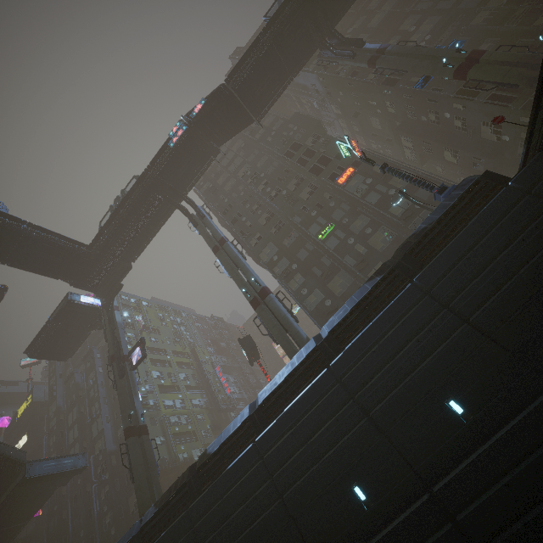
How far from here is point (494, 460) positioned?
9.66 meters

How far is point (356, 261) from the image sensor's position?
2595 centimetres

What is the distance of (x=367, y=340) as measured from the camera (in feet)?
44.1

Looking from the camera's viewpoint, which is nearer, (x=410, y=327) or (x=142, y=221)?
(x=410, y=327)

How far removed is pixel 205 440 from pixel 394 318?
1769 inches

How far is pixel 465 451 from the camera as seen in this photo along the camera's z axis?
1030 centimetres

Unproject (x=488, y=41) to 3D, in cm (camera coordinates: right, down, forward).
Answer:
(2224, -2355, 2786)

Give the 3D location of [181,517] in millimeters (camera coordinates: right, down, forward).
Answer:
(-5263, 14355, 15812)

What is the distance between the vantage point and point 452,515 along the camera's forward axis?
9914mm

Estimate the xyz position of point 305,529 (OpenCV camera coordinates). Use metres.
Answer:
(1.52, 11.74, 12.34)

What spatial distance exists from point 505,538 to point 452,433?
303 cm

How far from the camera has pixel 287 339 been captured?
826 inches

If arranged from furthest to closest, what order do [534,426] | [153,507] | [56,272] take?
[56,272] > [153,507] > [534,426]

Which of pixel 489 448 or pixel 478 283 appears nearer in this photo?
pixel 489 448

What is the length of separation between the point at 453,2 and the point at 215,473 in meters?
52.9

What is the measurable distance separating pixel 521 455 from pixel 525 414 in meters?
1.35

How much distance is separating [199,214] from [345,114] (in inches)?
1159

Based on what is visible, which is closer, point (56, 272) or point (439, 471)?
point (439, 471)

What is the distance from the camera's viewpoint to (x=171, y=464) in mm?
37719

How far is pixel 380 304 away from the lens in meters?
14.4

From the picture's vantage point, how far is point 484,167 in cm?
2819

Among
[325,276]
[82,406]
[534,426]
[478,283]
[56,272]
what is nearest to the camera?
[534,426]

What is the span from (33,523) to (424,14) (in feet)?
306
